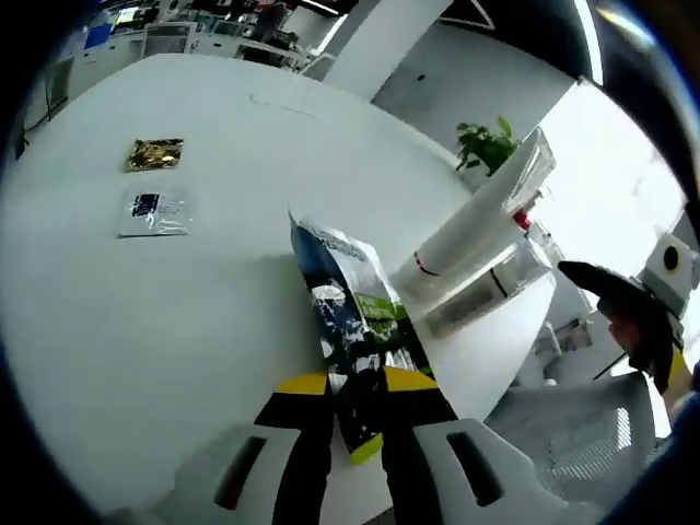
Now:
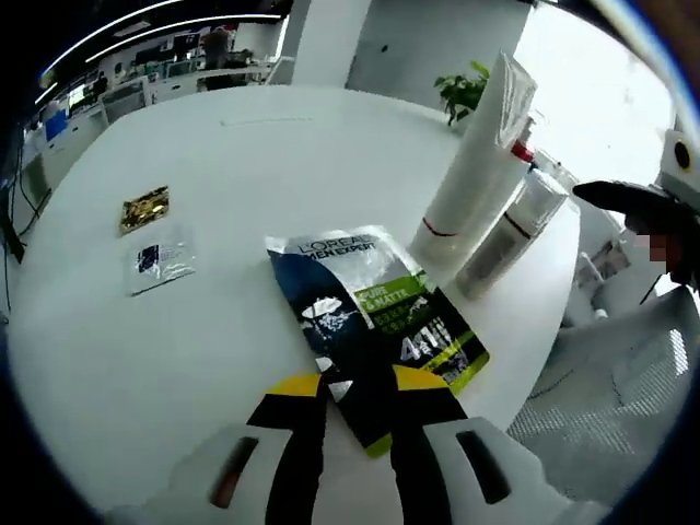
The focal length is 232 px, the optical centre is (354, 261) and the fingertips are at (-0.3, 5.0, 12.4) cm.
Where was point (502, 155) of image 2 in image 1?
[504, 218]
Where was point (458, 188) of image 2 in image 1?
[456, 236]
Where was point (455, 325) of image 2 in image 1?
[418, 358]
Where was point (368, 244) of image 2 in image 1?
[362, 257]
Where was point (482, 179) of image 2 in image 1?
[479, 234]
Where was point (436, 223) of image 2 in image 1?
[426, 260]
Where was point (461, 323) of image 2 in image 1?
[422, 357]
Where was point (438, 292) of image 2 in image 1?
[409, 324]
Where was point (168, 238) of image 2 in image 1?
[171, 191]
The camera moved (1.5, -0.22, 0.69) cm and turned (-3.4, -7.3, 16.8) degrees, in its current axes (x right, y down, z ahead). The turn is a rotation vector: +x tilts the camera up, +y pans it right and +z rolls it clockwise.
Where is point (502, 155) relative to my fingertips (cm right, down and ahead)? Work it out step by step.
Same point in image 1: (504, 218)
Lens distortion: too large to triangulate
Estimated depth ~ 13.3 cm
Right of the camera ~ 11.0 cm
Down from the camera ~ -7.9 cm
Offset = (right, down, depth) - fingertips = (11.0, -7.9, 13.3) - (-0.3, 5.0, 12.4) = (11.3, -12.9, 0.9) cm
Between the fingers? no
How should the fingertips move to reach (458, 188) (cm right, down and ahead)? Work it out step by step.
Same point in image 1: (456, 236)
Lens distortion: too large to triangulate
Estimated depth ~ 15.3 cm
Right of the camera ~ 7.7 cm
Down from the camera ~ -5.4 cm
Offset = (right, down, depth) - fingertips = (7.7, -5.4, 15.3) - (-0.3, 5.0, 12.4) = (8.0, -10.4, 2.9) cm
Between the fingers? no
